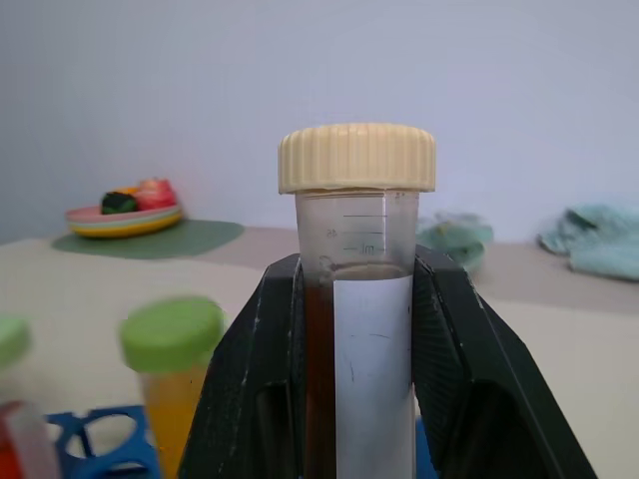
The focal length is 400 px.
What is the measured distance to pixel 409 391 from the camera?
8.3 centimetres

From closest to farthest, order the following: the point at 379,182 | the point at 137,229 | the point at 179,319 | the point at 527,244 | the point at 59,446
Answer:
the point at 379,182 → the point at 179,319 → the point at 59,446 → the point at 527,244 → the point at 137,229

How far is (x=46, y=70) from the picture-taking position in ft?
2.747

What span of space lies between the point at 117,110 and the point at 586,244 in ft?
2.795

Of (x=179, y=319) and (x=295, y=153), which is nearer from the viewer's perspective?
(x=295, y=153)

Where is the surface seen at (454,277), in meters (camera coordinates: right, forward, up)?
(0.027, 0.077, -0.008)

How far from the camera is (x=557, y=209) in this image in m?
0.529

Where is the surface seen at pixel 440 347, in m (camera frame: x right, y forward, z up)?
(0.021, 0.067, -0.019)

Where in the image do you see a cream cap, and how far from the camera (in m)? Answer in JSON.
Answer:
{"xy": [357, 160], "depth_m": 0.072}

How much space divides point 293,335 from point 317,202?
0.026 metres

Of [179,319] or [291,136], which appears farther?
[179,319]

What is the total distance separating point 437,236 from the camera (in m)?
0.445

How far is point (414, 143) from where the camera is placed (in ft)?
0.248

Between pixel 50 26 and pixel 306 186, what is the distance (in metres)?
1.010

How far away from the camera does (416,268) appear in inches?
3.28

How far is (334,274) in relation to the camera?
0.256 feet

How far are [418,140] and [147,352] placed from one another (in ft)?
0.350

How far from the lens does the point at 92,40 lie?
0.788m
